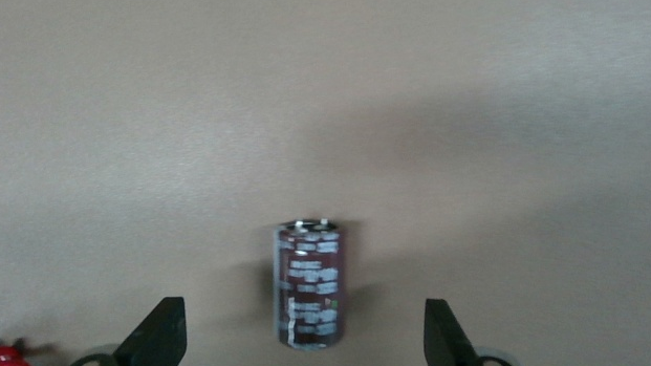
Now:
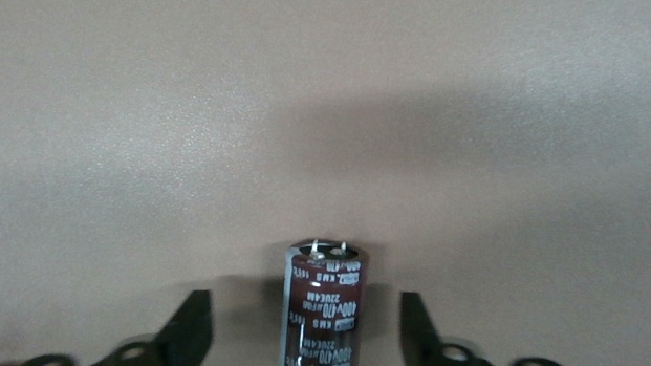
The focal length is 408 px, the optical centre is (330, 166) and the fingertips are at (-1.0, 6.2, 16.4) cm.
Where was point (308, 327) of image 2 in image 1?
[293, 291]
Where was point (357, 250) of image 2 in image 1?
[339, 225]
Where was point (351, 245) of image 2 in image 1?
[333, 222]
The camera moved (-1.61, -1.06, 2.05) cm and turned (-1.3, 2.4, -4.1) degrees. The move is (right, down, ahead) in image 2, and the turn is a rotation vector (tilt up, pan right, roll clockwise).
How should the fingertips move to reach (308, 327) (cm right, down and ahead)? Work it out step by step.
In image 1: (293, 291)
Lens distortion: small
Without the rotation = (293, 291) rotated by (1.3, -2.4, 4.1) degrees = (267, 278)
Shift in y = 278 - 327 = -49 px
Pixels from centre = 278 - 166 = 112 px
Depth = (focal length * move down - pixels from centre * move ahead) / shift = (408 * (-1.06) - 112 * 2.05) / (-49) = (-432.48 - 229.6) / (-49) = -662.08 / (-49) = 13.5 cm
Right of the camera = (x - centre x) * depth / focal length = (308 - 330) * 13.5 / 408 = -0.7 cm
Down from the camera = (y - centre y) * depth / focal length = (327 - 166) * 13.5 / 408 = 5.3 cm
From the fingertips = (right, down, depth) - fingertips = (-0.7, 5.3, 13.5) - (-1.0, 6.2, 16.4) = (0.3, -0.9, -2.9) cm
If I closed now, would that point be between the fingertips? maybe
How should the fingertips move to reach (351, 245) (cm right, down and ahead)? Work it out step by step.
In image 1: (333, 222)
Lens distortion: small
Without the rotation = (333, 222) rotated by (1.3, -2.4, 4.1) degrees = (312, 212)
Shift in x = 312 - 351 = -39 px
Pixels from centre = 312 - 330 = -18 px
Depth = (focal length * move right - pixels from centre * move ahead) / shift = (408 * (-1.61) - (-18) * 2.05) / (-39) = (-656.88 - (-36.9)) / (-39) = -619.98 / (-39) = 15.9 cm
Right of the camera = (x - centre x) * depth / focal length = (351 - 330) * 15.9 / 408 = 0.8 cm
Down from the camera = (y - centre y) * depth / focal length = (245 - 166) * 15.9 / 408 = 3.1 cm
From the fingertips = (right, down, depth) - fingertips = (0.8, 3.1, 15.9) - (-1.0, 6.2, 16.4) = (1.8, -3.1, -0.5) cm
If I closed now, would that point be between the fingertips? no
